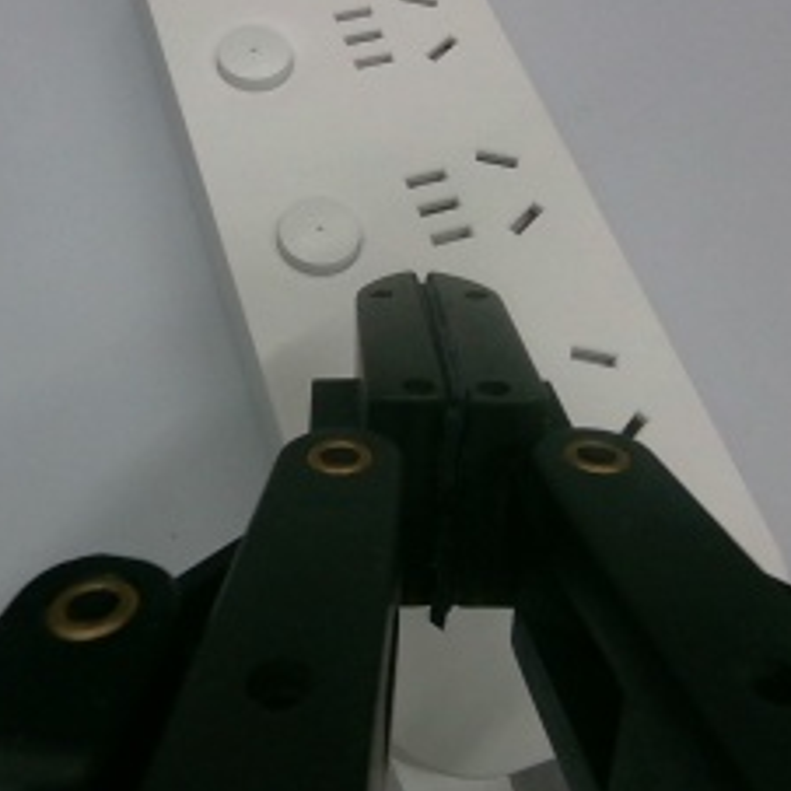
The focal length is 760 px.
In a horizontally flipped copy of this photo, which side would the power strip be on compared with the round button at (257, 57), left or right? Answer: left
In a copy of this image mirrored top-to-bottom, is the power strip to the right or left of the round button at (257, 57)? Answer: right
